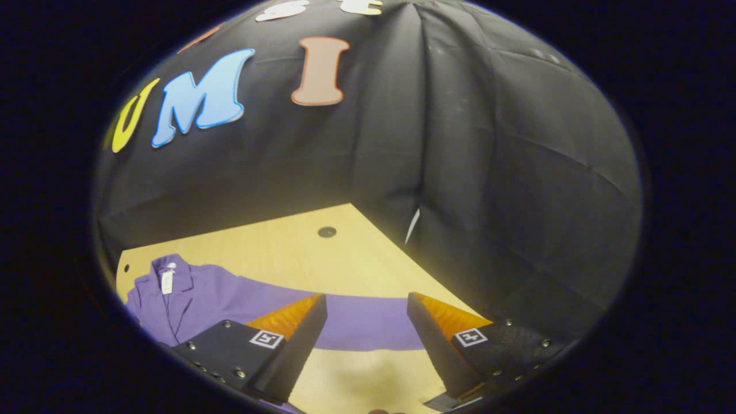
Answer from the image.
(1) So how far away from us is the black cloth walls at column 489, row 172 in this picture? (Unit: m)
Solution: 0.464
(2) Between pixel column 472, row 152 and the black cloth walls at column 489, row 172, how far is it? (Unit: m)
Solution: 0.088
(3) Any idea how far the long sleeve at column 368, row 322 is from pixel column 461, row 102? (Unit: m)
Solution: 0.706
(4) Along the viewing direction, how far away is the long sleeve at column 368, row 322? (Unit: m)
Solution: 0.266
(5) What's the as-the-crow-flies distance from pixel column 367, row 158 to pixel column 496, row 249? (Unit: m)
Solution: 0.570
